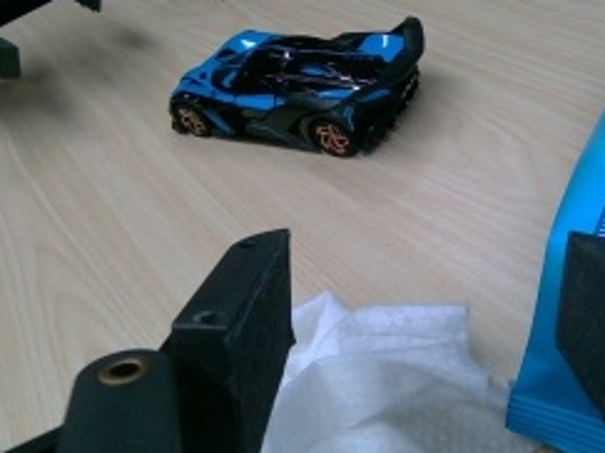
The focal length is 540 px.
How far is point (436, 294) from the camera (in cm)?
19.0
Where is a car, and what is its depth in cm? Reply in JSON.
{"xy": [309, 93], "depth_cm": 24.9}
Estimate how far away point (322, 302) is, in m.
0.19
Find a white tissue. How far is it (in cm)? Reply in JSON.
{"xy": [389, 406], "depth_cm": 15.4}
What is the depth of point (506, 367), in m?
0.17
